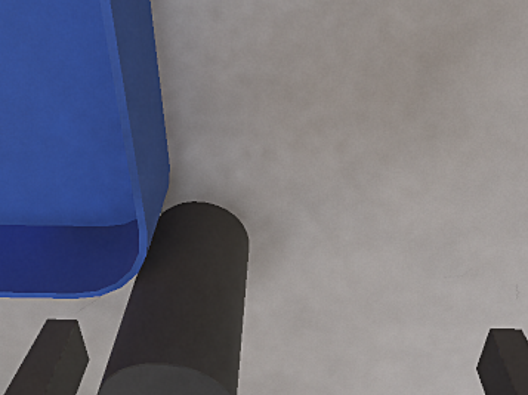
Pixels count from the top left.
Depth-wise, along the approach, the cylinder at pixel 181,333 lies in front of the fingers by 3.5 centimetres.
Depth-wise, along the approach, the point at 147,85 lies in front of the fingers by 9.1 centimetres.
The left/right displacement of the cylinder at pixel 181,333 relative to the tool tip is 3.1 centimetres to the left.
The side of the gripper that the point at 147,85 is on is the left.
